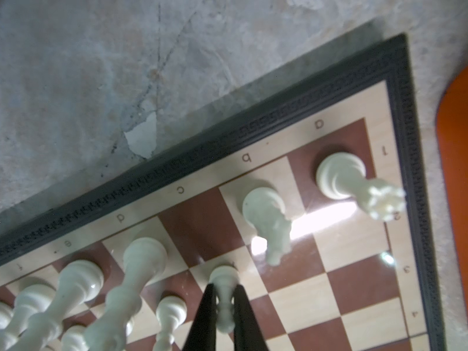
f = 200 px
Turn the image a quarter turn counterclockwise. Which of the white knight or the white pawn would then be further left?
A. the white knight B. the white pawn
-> A.
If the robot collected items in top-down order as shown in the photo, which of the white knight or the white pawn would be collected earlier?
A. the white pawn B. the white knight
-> B.
